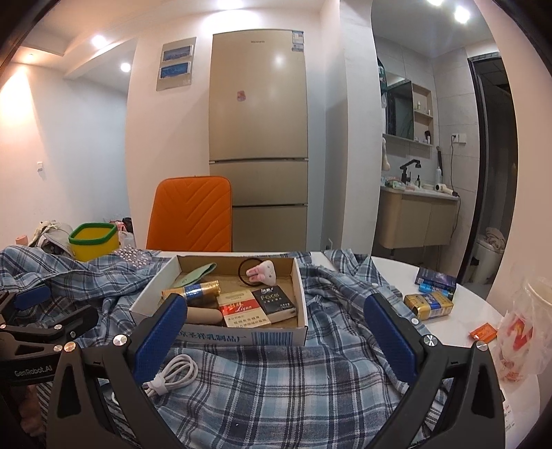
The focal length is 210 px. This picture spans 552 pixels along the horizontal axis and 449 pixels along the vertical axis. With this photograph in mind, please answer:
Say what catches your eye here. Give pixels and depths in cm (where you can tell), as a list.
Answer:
- cardboard box (276, 337): 22.7 cm
- table (459, 321)

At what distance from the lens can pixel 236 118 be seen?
0.952 m

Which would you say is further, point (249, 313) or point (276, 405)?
point (249, 313)

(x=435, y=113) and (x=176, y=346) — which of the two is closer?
(x=176, y=346)

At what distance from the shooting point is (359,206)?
1214 mm

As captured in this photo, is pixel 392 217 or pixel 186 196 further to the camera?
pixel 392 217

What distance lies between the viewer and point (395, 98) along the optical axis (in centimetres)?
130.8

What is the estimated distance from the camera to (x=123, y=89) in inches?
84.02

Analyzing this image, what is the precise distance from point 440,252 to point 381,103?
1448 millimetres

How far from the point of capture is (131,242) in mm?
2040

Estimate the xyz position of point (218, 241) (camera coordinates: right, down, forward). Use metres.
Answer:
(-0.187, 0.026, 0.671)

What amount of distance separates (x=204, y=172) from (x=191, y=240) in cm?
97.5

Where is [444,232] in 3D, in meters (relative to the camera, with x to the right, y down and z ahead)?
(1.352, -0.006, 1.310)

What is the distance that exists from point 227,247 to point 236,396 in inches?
20.54

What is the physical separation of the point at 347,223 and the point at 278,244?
44.3cm

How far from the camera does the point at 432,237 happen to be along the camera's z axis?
132.0 cm

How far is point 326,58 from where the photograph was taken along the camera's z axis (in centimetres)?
119.5

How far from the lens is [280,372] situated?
0.671ft
